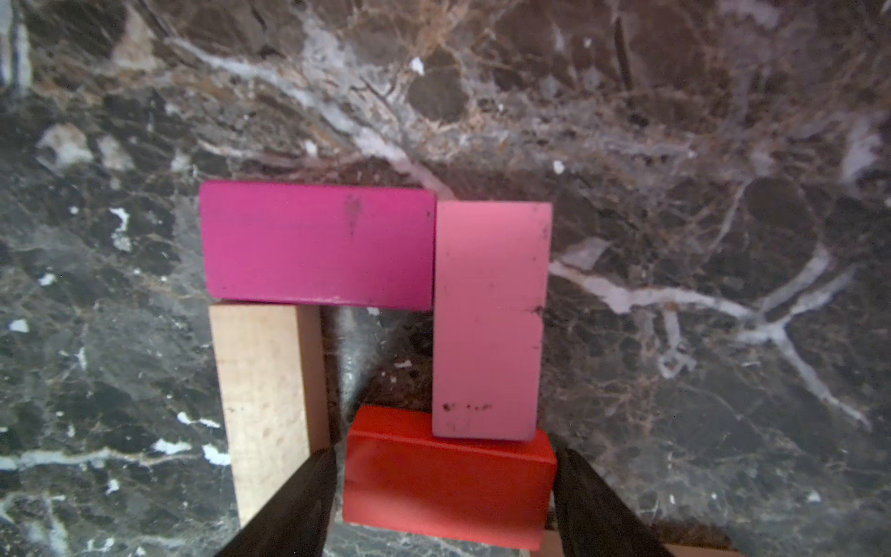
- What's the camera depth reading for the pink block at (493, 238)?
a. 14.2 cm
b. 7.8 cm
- b. 7.8 cm
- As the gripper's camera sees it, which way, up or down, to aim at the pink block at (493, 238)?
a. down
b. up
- b. up
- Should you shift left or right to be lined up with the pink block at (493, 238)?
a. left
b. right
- b. right
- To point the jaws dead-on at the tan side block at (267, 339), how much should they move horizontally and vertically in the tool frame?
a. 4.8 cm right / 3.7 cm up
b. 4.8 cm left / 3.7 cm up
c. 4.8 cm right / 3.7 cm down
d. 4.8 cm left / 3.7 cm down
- b. 4.8 cm left / 3.7 cm up
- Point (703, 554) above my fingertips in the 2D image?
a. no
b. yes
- a. no
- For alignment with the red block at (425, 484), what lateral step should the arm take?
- 0.5 cm left
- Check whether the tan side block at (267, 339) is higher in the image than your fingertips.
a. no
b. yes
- b. yes
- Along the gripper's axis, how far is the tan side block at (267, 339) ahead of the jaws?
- 0.7 cm
